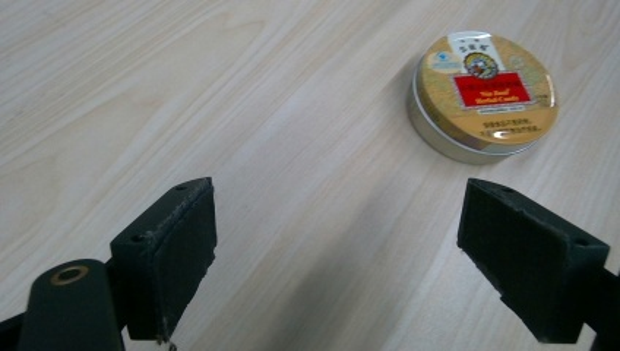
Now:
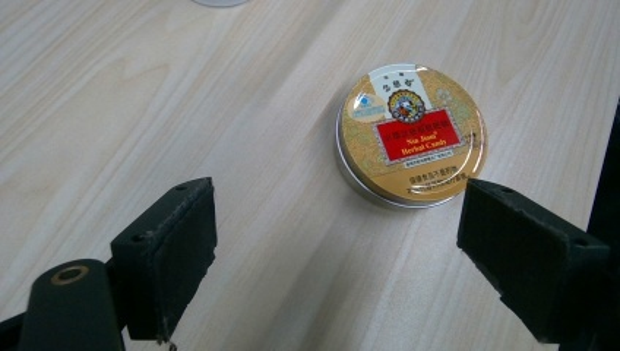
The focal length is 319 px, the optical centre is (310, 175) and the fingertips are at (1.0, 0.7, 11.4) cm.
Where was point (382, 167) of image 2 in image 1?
[458, 110]
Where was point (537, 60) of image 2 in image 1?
[603, 54]
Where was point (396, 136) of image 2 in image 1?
[471, 87]
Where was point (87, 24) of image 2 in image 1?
out of view
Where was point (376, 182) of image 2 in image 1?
[453, 121]
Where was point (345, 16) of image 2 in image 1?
[420, 1]
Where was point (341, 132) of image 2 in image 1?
[420, 79]
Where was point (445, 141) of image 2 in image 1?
[517, 97]
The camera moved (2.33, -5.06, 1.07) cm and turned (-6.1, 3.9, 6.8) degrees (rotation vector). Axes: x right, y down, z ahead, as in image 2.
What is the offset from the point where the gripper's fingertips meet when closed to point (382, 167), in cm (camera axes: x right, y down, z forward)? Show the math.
In image 1: (458, 110)
Lens distortion: small
Without the rotation = (458, 110) rotated by (6.1, -3.9, -6.8) degrees = (426, 60)
Parallax in y = 60 - 167 = -107 px
Pixels from centre = 60 - 175 = -115 px
Depth = (focal length * move down - pixels from centre * move ahead) / parallax = (319 * (-5.06) - (-115) * 1.07) / (-107) = (-1614.14 - (-123.05)) / (-107) = -1491.09 / (-107) = 13.9 cm
Right of the camera = (x - centre x) * depth / focal length = (382 - 310) * 13.9 / 319 = 3.1 cm
Down from the camera = (y - centre y) * depth / focal length = (167 - 175) * 13.9 / 319 = -0.3 cm
Offset = (right, down, depth) - fingertips = (3.1, -0.3, 13.9) - (1.0, 0.7, 11.4) = (2.1, -1.0, 2.5) cm
If I closed now, would that point be between the fingertips? no
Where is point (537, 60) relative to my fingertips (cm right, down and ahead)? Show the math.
In image 1: (603, 54)
Lens distortion: small
Without the rotation = (603, 54) rotated by (6.1, -3.9, -6.8) degrees = (561, -11)
Parallax in y = -11 - 60 = -71 px
Pixels from centre = -11 - 175 = -186 px
Depth = (focal length * move down - pixels from centre * move ahead) / parallax = (319 * (-5.06) - (-186) * 1.07) / (-71) = (-1614.14 - (-199.02)) / (-71) = -1415.12 / (-71) = 19.9 cm
Right of the camera ≈ 14.4 cm
Down from the camera ≈ -7.3 cm
Offset = (right, down, depth) - fingertips = (14.4, -7.3, 19.9) - (1.0, 0.7, 11.4) = (13.4, -8.0, 8.5) cm
If I closed now, would that point be between the fingertips? no
